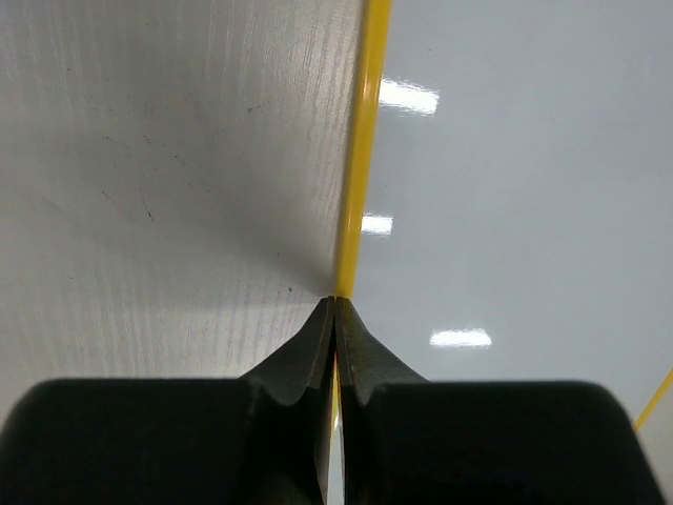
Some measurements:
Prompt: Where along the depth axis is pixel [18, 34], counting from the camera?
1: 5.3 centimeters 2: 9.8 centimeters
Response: 2

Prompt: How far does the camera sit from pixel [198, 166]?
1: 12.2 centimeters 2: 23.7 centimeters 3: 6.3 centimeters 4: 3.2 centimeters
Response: 1

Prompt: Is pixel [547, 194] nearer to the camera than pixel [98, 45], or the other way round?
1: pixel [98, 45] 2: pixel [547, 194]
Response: 1

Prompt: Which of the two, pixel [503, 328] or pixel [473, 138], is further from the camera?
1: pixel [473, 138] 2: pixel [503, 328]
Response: 2

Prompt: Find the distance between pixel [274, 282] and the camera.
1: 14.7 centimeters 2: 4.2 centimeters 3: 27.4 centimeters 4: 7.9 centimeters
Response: 1

